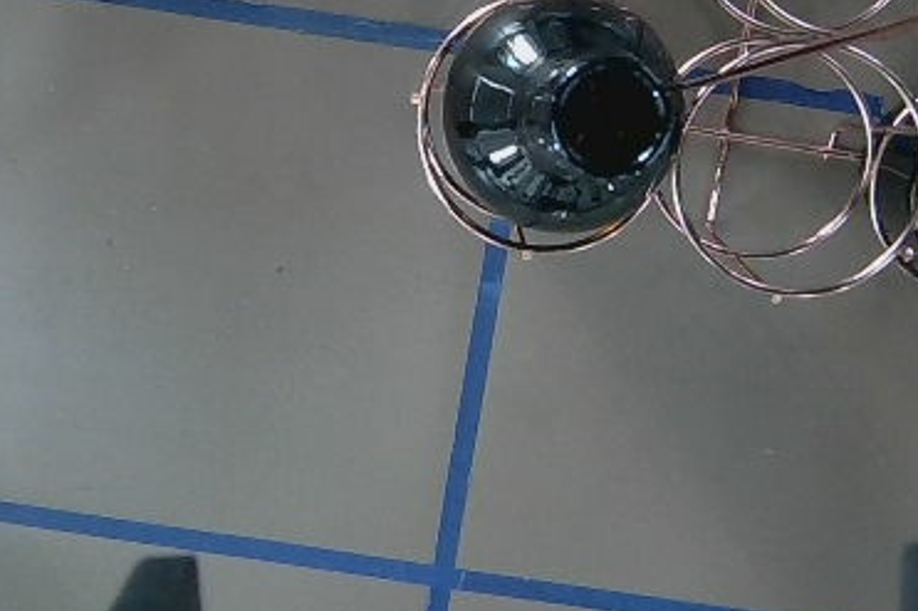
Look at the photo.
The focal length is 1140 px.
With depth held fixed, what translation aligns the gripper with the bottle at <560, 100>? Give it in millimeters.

right: 9, then up: 62

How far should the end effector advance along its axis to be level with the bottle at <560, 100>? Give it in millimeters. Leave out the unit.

85

